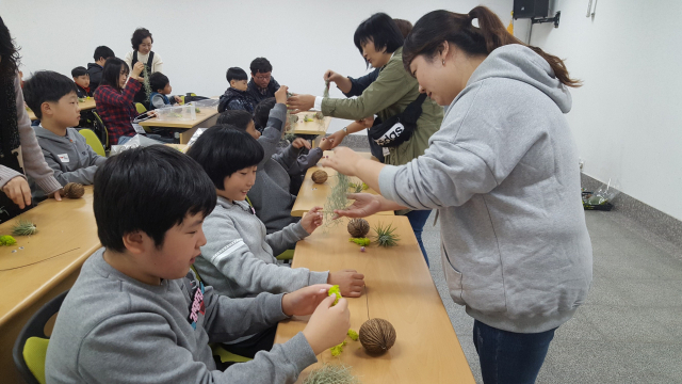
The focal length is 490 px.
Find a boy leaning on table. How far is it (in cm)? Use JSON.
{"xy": [59, 129], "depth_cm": 245.5}
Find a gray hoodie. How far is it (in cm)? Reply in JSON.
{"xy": [505, 196], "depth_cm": 114.4}
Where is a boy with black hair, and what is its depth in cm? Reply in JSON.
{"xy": [245, 233], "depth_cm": 155.2}
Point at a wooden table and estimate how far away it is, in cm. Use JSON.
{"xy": [321, 190], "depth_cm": 238.0}
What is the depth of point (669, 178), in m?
3.362
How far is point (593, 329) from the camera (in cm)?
241.5
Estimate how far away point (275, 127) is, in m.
2.335
